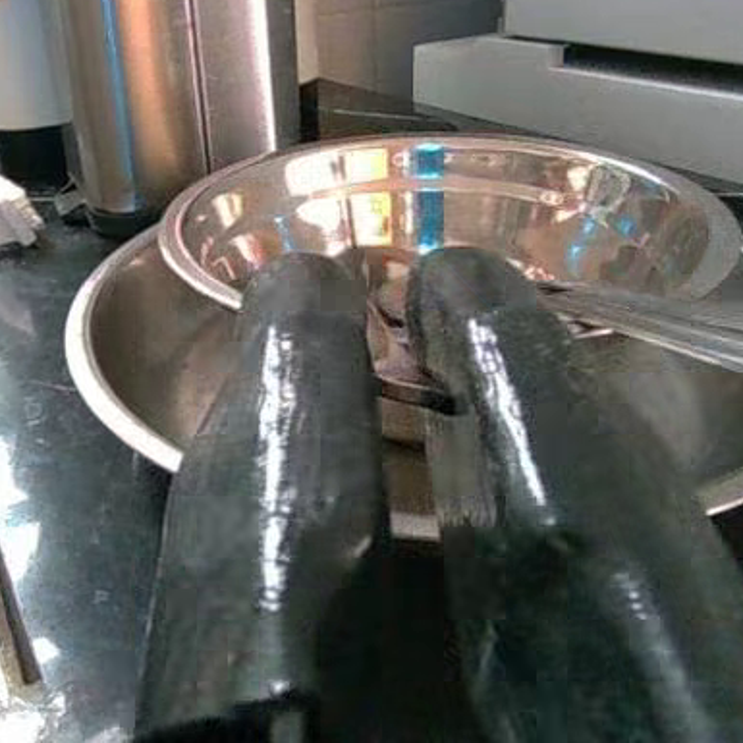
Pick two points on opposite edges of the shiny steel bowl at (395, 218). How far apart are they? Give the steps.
Real size ≈ 15.3 cm
Edges: (160, 225), (727, 210)
Size in the image = √((727 - 160)² + (225 - 210)²) = 567 px
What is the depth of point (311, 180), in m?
0.243
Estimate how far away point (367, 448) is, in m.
0.061
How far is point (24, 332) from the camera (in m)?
0.271
